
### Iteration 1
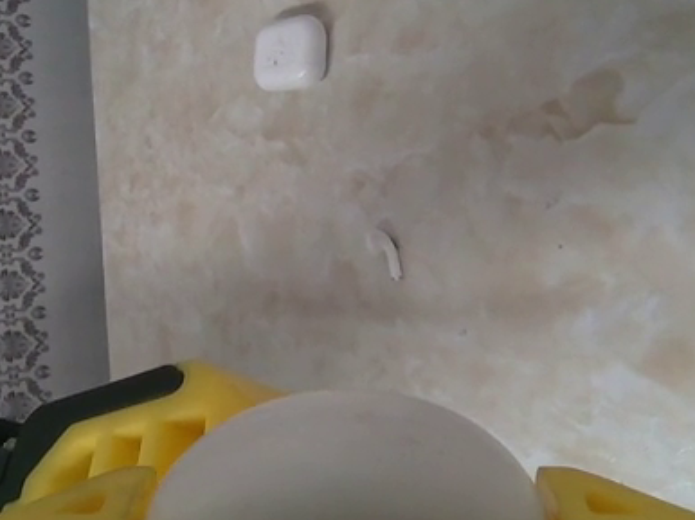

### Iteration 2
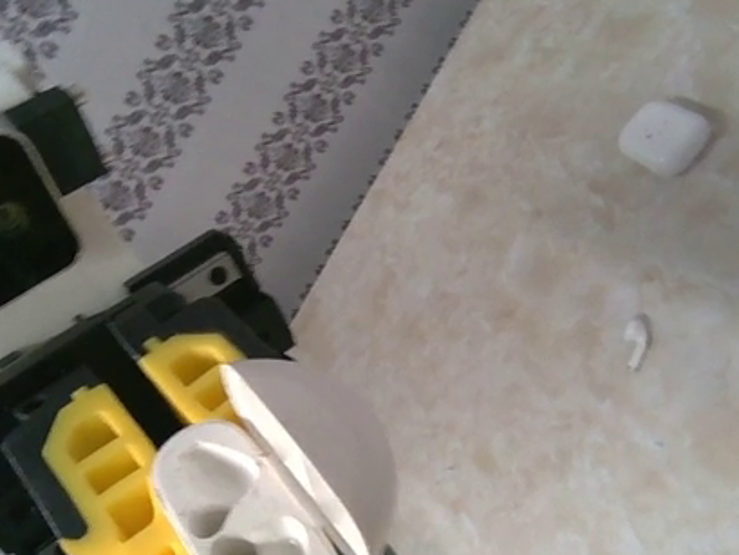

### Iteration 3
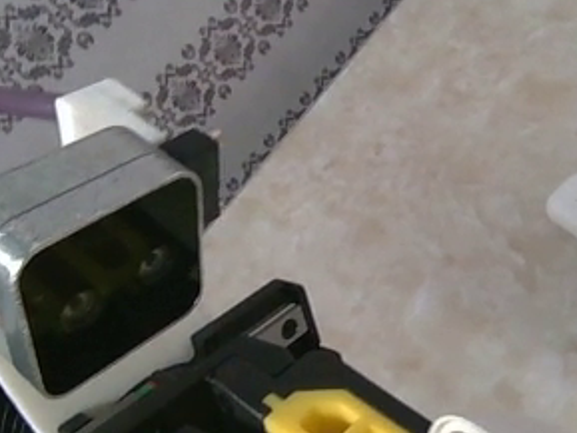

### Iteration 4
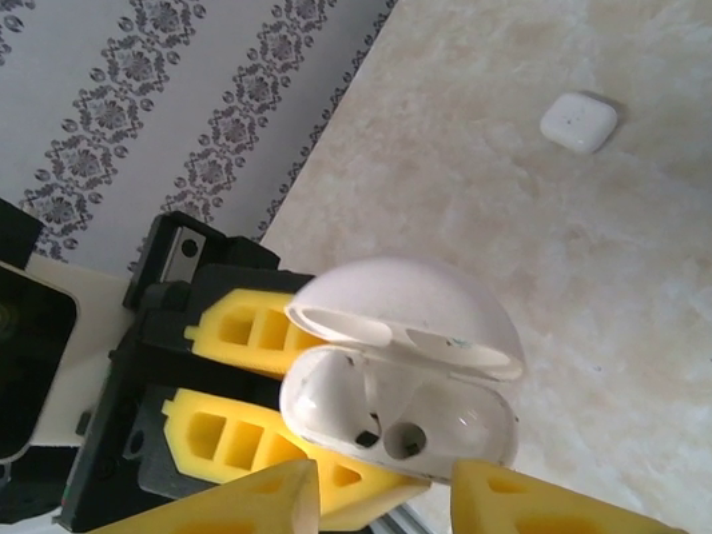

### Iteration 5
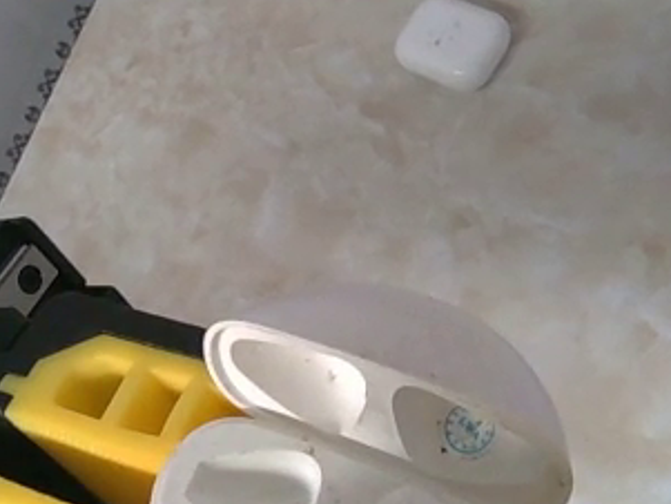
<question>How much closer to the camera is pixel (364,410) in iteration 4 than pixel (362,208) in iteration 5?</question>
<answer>37.8 centimetres</answer>
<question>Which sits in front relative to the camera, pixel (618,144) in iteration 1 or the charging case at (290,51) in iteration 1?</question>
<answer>pixel (618,144) in iteration 1</answer>
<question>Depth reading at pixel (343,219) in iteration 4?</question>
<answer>59.7 centimetres</answer>
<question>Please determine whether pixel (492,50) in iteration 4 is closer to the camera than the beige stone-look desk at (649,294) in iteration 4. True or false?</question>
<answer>false</answer>
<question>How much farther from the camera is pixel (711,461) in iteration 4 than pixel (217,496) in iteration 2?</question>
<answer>17.7 centimetres</answer>
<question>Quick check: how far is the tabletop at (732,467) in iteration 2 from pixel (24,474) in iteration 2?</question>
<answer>34.0 centimetres</answer>
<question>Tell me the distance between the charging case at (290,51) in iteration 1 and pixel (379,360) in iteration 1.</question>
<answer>19.4 centimetres</answer>
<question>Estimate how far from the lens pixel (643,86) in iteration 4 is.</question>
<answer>42.2 centimetres</answer>
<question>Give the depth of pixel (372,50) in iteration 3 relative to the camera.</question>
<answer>76.6 centimetres</answer>
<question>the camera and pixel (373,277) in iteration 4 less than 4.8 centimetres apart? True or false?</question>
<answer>false</answer>
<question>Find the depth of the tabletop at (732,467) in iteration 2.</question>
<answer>35.9 centimetres</answer>
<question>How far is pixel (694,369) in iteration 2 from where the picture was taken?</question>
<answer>39.8 centimetres</answer>
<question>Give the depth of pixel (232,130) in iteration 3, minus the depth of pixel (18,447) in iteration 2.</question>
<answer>64.6 centimetres</answer>
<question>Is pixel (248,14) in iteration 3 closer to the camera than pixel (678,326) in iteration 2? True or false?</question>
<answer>false</answer>
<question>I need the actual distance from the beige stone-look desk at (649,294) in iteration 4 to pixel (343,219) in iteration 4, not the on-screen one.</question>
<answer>33.0 centimetres</answer>
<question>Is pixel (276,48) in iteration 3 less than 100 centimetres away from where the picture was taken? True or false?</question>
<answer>true</answer>
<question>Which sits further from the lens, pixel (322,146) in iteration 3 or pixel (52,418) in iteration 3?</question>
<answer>pixel (322,146) in iteration 3</answer>
